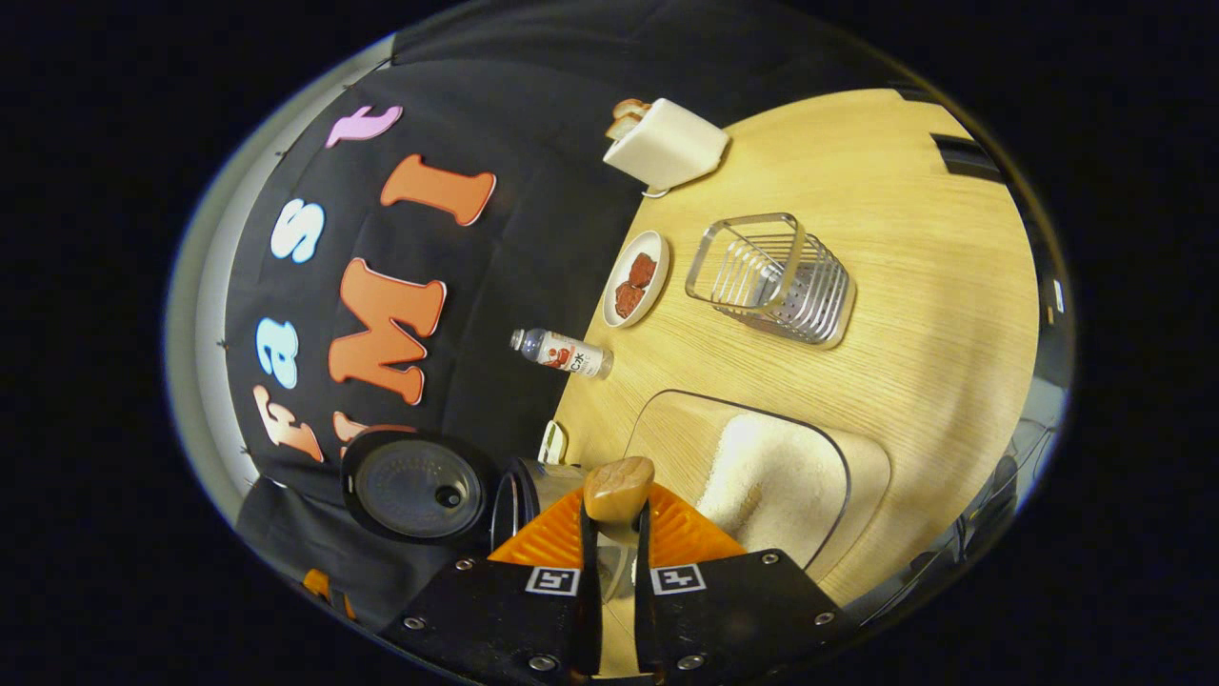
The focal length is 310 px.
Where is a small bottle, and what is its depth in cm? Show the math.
Pixel: (562, 353)
Opposite edges: (511, 337), (610, 367)
Size in pixels = sqrt((610 - 511)**2 + (367 - 337)**2) = 103 px
Physical size ~ 18.7 cm
Distance from the camera = focal length * physical size / size in pixels = 310 * 18.7 / 103 = 56.3 cm
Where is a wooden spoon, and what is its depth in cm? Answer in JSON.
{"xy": [619, 486], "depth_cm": 10.4}
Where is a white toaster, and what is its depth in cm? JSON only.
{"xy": [667, 144], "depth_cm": 36.0}
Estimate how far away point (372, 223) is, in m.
0.519
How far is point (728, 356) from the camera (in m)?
0.323
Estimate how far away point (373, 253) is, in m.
0.546
